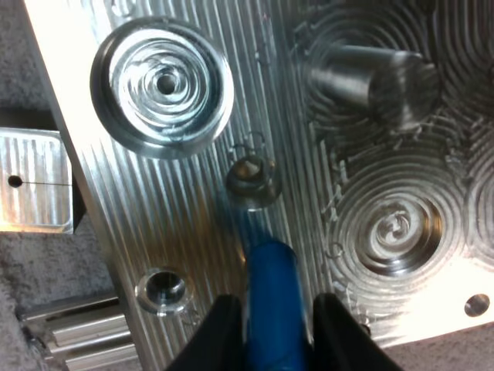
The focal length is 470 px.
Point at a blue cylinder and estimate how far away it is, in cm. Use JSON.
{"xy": [276, 344], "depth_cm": 10.0}
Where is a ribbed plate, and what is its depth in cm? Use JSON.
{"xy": [381, 210], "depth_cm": 16.0}
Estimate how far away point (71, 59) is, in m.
0.13
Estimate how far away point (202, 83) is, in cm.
14.1
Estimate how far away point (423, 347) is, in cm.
25.8
